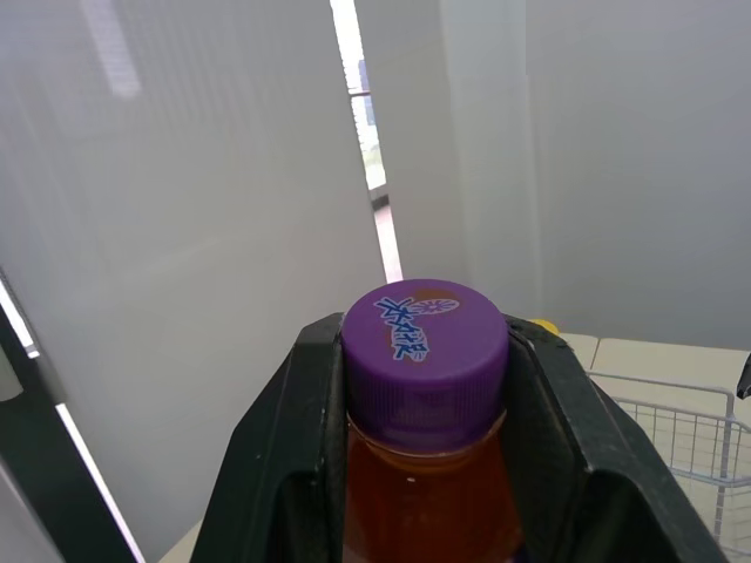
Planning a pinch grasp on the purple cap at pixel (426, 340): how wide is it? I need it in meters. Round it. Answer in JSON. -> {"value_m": 0.03}
